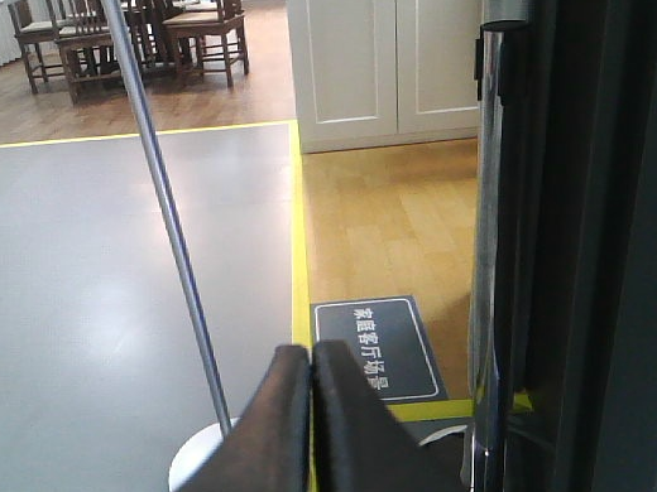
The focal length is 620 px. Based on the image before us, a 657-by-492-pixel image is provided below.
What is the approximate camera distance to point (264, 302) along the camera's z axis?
6.225 feet

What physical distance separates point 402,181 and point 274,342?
1.189 metres

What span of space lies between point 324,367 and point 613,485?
0.337m

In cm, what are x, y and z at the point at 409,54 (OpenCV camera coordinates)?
(37.9, -89.5, 291.1)

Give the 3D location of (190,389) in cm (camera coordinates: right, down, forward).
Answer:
(-34.6, 35.8, 156.5)

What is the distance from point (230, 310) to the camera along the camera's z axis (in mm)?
1871

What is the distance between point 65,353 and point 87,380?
0.162m

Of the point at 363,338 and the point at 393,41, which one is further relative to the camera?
the point at 393,41

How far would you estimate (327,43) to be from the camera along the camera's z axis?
286.2 cm

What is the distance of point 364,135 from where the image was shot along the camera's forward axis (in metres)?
3.061

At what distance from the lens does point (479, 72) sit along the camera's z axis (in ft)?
2.852

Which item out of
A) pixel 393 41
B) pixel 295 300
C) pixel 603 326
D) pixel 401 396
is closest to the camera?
pixel 603 326

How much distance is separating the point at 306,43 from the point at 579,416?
8.779ft

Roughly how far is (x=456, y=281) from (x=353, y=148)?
1335 millimetres

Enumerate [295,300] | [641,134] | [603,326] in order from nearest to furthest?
[641,134]
[603,326]
[295,300]

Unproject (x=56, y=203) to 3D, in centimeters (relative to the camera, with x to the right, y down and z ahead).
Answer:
(-119.4, -18.6, 271.2)

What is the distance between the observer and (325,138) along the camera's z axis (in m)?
3.048

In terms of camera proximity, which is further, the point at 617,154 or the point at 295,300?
the point at 295,300

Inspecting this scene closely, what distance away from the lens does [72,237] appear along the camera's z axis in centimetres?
239.2

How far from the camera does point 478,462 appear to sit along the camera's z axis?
1.173 meters

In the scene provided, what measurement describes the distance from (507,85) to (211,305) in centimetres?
127.7

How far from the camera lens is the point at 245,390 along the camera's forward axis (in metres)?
1.550

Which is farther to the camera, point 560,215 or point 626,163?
point 560,215
